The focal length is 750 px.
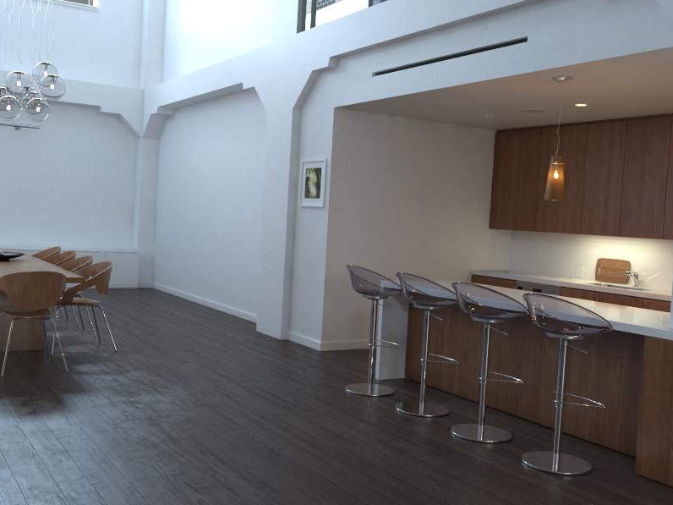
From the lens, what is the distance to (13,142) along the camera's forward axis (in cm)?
1171

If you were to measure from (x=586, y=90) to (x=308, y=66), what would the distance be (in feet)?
9.87

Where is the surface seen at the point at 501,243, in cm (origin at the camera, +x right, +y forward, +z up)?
(197, 903, 11)

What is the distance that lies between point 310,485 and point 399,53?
4.19 m

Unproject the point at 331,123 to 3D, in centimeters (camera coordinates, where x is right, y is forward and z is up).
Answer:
(-6, 768, 133)

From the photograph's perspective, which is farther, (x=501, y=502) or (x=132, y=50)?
(x=132, y=50)

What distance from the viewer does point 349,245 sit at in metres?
7.86

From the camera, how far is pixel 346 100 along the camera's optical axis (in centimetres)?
745

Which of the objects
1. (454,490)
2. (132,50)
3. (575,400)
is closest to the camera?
(454,490)

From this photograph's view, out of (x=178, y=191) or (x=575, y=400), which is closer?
(x=575, y=400)

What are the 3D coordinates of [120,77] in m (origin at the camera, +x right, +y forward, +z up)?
(-3.66, 12.56, 2.97)

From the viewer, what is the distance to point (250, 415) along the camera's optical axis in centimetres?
512

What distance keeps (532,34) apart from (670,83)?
43.9 inches

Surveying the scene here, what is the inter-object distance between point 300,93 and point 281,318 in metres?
2.46

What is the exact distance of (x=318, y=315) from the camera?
7.81 meters

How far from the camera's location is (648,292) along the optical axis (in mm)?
6923

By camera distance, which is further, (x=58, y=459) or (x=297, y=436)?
(x=297, y=436)

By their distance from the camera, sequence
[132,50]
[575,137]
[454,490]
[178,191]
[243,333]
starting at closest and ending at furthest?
[454,490] → [575,137] → [243,333] → [178,191] → [132,50]

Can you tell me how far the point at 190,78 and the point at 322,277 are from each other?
450 centimetres

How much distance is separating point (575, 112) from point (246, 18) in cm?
471

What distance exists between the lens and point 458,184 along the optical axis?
860 centimetres

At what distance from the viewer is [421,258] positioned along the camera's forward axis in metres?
8.39

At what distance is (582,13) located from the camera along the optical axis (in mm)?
5059
